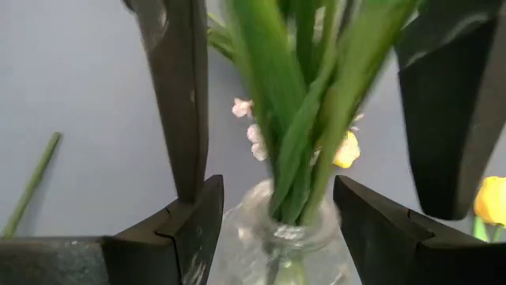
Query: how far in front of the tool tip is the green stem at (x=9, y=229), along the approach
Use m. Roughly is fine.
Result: 0.06 metres.
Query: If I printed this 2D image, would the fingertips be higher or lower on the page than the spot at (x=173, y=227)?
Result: Higher.
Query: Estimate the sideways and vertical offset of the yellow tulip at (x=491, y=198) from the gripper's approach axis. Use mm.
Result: Right by 202 millimetres; down by 72 millimetres.
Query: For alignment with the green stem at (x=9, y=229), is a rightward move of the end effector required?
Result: No.
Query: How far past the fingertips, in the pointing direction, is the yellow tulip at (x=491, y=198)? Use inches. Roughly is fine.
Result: 4 inches.
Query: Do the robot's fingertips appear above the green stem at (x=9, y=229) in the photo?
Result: Yes.
